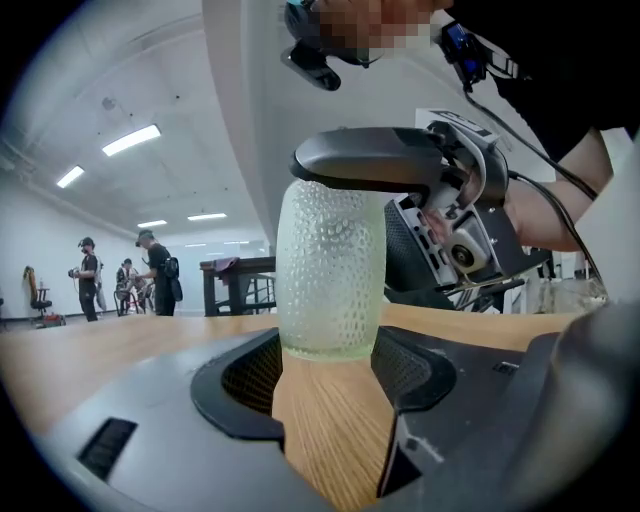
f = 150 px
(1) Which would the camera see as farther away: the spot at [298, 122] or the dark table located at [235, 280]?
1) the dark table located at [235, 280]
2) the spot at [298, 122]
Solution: 2
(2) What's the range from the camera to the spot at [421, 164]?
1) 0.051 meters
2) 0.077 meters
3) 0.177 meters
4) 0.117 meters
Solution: 2
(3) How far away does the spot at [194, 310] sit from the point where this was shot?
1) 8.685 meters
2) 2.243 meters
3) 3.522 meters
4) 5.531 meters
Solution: 3
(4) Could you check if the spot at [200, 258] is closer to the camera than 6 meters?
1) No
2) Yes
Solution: 2
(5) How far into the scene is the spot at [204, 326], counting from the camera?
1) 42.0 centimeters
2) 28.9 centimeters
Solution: 1
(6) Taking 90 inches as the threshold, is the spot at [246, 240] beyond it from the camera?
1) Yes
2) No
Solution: 1
